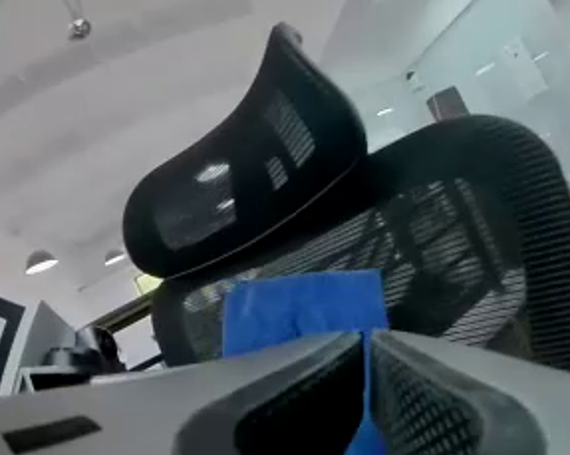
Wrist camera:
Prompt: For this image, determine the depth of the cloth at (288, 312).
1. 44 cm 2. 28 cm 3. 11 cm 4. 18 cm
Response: 4

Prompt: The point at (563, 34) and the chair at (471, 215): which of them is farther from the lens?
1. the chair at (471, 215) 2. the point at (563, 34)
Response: 2

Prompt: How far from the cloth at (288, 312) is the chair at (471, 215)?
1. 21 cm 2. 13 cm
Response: 2

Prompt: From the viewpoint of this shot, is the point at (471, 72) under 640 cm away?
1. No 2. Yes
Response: 2

